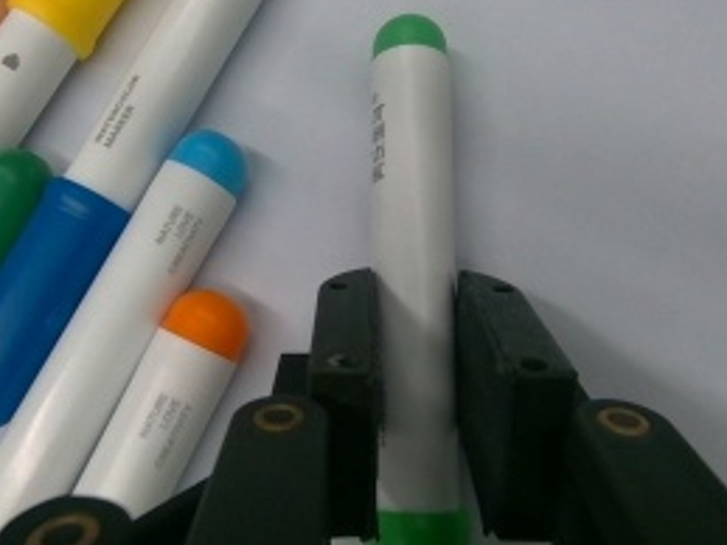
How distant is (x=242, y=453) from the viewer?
63 mm

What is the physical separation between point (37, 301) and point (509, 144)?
0.093 m

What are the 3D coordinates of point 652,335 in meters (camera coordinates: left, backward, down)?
(-0.052, -0.111, 0.012)

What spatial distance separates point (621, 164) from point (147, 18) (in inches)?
4.10

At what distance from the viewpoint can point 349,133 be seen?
12.3cm

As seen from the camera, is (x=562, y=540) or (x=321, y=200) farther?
(x=321, y=200)

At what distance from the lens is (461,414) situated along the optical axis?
0.294 feet

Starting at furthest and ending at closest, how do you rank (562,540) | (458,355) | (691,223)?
(691,223)
(458,355)
(562,540)

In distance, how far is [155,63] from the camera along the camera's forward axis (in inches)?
4.56

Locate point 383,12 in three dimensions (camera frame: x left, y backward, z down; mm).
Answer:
(-4, -130, -55)

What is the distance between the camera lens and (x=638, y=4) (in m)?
0.127

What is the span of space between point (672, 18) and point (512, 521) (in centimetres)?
10.7

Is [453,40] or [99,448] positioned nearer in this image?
[99,448]

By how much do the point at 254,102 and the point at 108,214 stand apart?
0.038 metres

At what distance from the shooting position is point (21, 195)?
4.39 inches

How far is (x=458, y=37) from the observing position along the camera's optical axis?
0.417 ft

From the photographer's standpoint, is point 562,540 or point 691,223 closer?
point 562,540

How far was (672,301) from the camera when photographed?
4.42 inches

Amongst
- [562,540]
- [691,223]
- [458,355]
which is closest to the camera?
[562,540]

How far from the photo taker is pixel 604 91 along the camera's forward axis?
0.403ft

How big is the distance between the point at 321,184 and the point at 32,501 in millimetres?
76

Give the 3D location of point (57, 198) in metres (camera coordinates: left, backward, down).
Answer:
(0.055, -0.109, -0.013)

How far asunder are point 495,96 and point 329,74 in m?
0.034
